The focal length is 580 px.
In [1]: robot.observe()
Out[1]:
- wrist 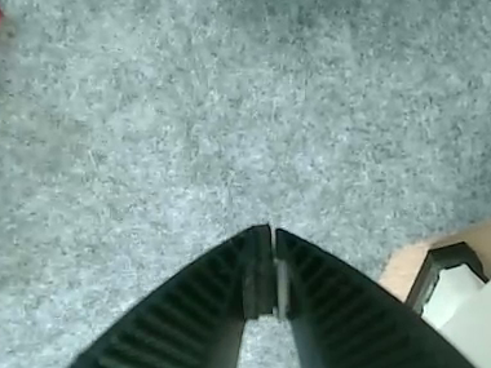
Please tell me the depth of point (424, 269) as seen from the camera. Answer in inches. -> Approximately 8.2 inches.
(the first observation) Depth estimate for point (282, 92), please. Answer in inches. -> Approximately 6.8 inches.
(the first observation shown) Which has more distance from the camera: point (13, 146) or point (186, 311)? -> Point (13, 146).
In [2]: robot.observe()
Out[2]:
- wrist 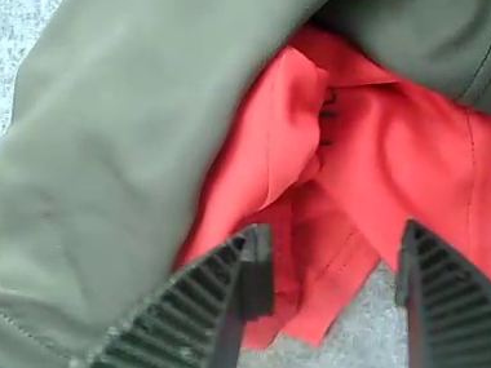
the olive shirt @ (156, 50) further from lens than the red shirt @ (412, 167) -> No.
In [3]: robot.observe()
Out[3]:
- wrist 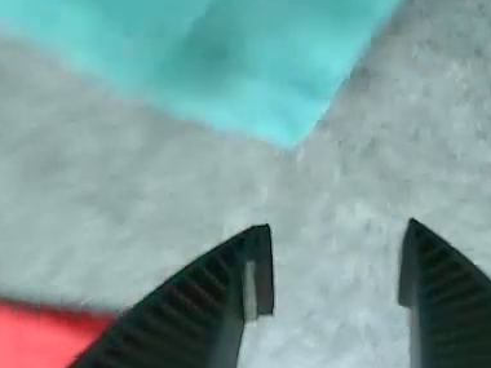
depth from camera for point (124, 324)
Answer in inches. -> Approximately 4.0 inches.
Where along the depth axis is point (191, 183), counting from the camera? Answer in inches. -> Approximately 8.1 inches.
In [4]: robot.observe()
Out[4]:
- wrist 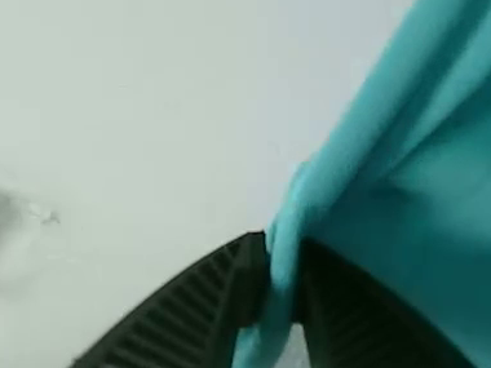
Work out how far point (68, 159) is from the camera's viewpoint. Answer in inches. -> Approximately 19.1 inches.
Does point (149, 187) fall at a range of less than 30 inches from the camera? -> Yes.
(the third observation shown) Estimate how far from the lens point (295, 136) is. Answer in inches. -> Approximately 7.5 inches.
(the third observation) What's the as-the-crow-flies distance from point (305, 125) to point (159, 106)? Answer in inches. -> Approximately 1.9 inches.
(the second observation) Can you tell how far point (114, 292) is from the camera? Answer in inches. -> Approximately 8.1 inches.
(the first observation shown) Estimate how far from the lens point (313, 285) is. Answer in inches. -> Approximately 4.4 inches.
